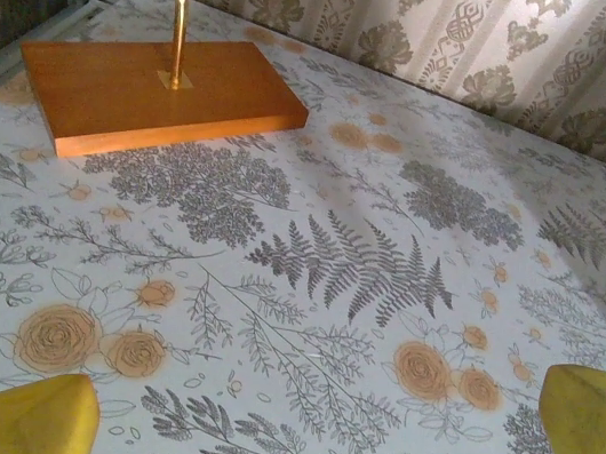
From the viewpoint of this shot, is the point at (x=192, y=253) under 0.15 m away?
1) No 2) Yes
1) No
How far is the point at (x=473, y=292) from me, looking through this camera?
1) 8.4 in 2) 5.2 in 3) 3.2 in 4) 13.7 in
4) 13.7 in
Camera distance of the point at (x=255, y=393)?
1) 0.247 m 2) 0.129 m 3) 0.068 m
1) 0.247 m
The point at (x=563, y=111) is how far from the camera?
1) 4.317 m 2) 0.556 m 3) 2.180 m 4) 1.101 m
2) 0.556 m
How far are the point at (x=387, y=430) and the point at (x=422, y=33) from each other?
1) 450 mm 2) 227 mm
1) 450 mm
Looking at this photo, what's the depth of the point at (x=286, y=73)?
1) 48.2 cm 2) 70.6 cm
1) 48.2 cm
